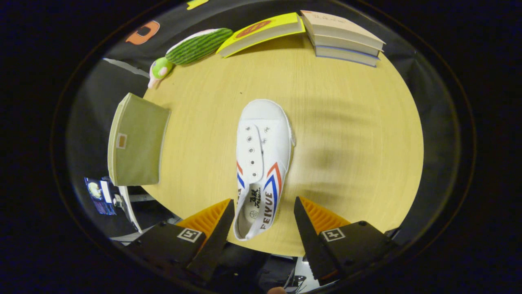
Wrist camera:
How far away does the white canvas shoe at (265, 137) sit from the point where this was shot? About 18.5 cm from the camera.
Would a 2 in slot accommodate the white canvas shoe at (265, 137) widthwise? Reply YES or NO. NO
